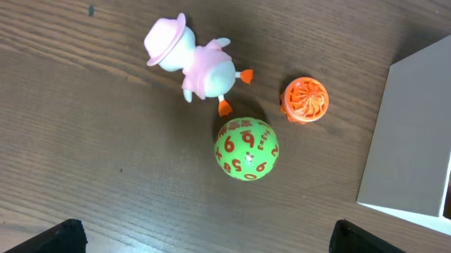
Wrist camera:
Prompt: Is the green ball in the direction the gripper goes when it moves right in the camera image?
Response: yes

Prompt: If this photo were rotated 180 degrees, which would then sit nearer the top edge, the orange toy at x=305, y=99 or the green ball?
Response: the green ball

Prompt: Would the horizontal pixel coordinate of the centre be larger than that of the orange toy?
Response: no

Prompt: With the camera turning rightward, would whatever is at the centre of the current view leave the shot earlier or later than the orange toy?
Response: earlier

Prompt: Treating the picture as a map oriented with north at the top, which is further south: the orange toy or the green ball?
Response: the green ball

